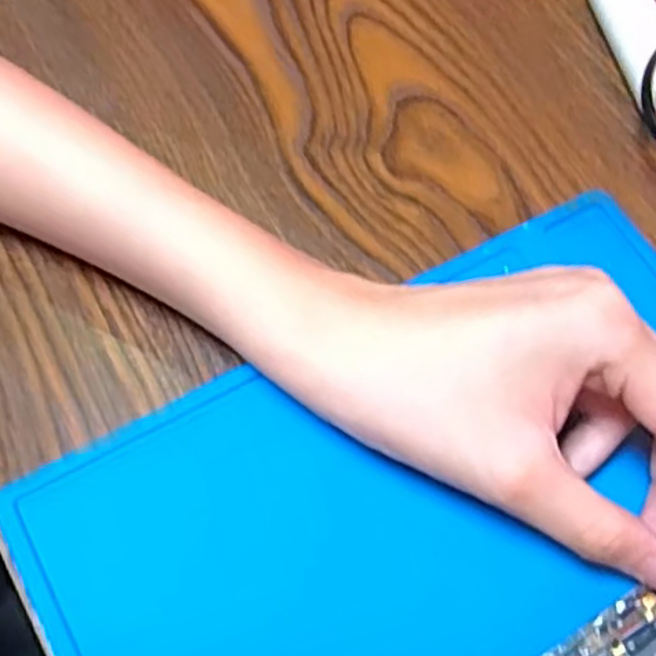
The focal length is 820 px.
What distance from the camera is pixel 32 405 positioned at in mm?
276

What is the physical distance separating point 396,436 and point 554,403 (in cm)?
4.3

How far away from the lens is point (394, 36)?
33.6 cm

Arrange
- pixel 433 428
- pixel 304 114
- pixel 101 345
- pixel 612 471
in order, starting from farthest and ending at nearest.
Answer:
pixel 304 114 → pixel 101 345 → pixel 612 471 → pixel 433 428

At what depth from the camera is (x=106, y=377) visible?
278 millimetres

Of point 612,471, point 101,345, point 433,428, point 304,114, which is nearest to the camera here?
point 433,428

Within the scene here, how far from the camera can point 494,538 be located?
0.788 ft

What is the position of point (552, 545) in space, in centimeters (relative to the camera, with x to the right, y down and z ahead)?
(6.8, 6.6, 23.7)

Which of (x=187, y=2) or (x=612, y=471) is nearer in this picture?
(x=612, y=471)

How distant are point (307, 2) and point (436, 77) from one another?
66mm

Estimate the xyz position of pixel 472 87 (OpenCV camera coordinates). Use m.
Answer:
(0.057, -0.092, 0.322)

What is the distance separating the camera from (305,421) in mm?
263

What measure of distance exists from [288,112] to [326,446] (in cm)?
13.6

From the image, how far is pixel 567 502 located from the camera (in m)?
0.208

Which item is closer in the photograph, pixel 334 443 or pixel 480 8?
pixel 334 443

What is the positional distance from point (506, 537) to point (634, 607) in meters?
0.043

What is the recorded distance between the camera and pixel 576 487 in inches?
8.26

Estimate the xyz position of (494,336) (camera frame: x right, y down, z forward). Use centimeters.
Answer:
(4.4, 0.2, 21.1)

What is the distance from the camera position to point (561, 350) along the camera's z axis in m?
0.204

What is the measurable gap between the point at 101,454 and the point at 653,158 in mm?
222

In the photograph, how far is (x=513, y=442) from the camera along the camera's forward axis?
8.15 inches

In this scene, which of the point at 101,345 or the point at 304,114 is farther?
the point at 304,114

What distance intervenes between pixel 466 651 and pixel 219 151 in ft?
0.645
